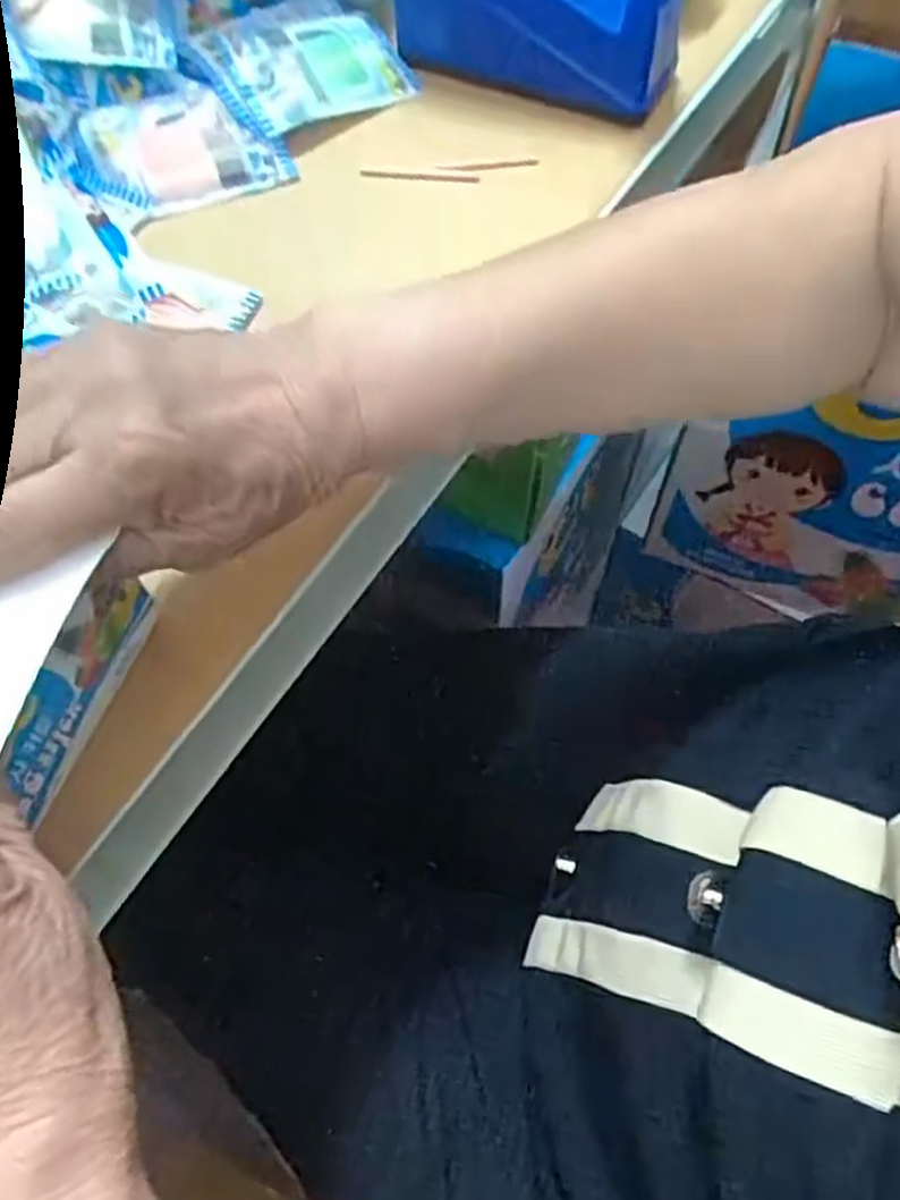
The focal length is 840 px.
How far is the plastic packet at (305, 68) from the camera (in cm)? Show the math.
Edges: (237, 86), (387, 37)
Physical size ~ 8.6 cm
Size in the image = sqrt((387 - 237)**2 + (86 - 37)**2) = 158 px
Distance from the camera = focal length * physical size / size in the image = 840 * 8.6 / 158 = 45.7 cm
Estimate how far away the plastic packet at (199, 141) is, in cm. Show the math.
Edges: (89, 193), (276, 147)
Physical size ~ 9.9 cm
Size in the image = sqrt((276 - 89)**2 + (193 - 147)**2) = 193 px
Distance from the camera = focal length * physical size / size in the image = 840 * 9.9 / 193 = 43.1 cm
